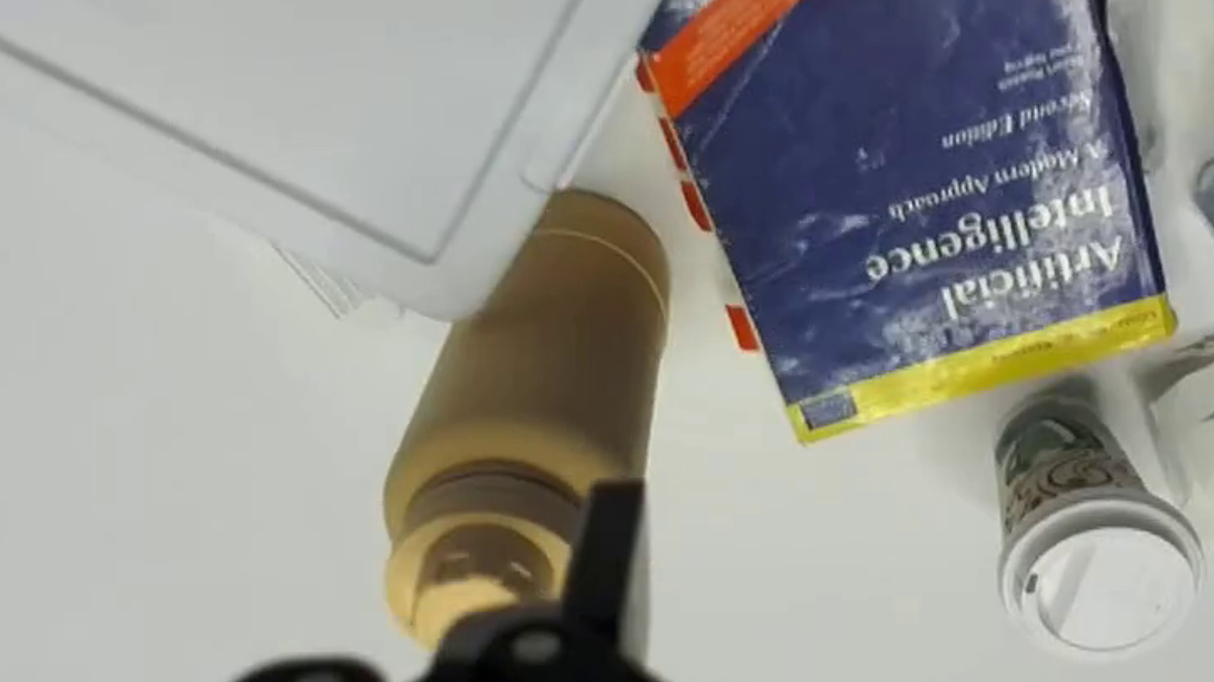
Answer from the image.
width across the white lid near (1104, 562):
8.8 cm
